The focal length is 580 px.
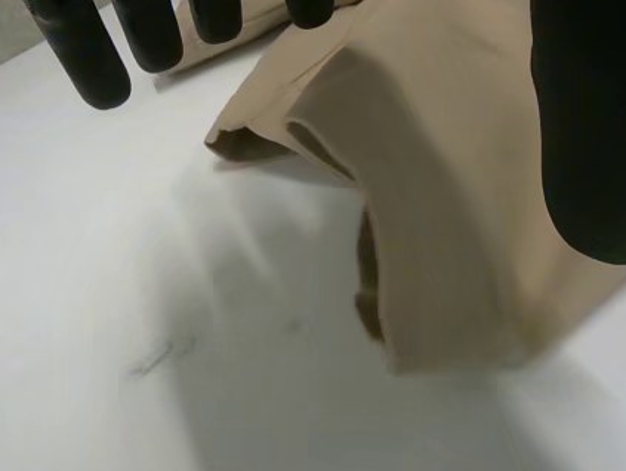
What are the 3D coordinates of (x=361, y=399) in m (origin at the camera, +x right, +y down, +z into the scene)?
(0.014, 0.046, 0.168)

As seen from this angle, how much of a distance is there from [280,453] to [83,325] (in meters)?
0.112

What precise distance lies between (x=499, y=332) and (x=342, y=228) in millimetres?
73

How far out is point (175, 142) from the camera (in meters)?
0.320

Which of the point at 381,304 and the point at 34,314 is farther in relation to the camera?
the point at 34,314

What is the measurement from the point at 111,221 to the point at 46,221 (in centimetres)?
5.2

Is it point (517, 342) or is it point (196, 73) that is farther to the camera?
point (196, 73)

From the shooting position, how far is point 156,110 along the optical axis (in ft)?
1.192

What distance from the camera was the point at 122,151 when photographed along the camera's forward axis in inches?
13.31

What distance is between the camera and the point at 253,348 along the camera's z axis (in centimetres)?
19.5

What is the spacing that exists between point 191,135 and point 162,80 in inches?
4.02

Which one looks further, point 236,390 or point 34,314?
point 34,314

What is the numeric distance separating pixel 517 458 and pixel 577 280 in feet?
0.185

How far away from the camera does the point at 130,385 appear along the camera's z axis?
203 mm

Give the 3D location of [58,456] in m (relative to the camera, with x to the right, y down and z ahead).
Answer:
(-0.083, 0.072, 0.194)

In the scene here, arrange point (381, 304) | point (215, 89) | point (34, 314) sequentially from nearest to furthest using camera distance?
point (381, 304) < point (34, 314) < point (215, 89)

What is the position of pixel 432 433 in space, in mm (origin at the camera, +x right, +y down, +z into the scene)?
(31, 51, 154)

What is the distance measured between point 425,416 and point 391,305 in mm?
35

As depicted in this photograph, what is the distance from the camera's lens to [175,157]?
0.307 meters

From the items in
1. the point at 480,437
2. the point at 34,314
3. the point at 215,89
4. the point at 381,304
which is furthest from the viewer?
the point at 215,89

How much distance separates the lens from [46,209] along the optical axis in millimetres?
321

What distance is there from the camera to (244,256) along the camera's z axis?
228 mm

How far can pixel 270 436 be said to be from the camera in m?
0.171
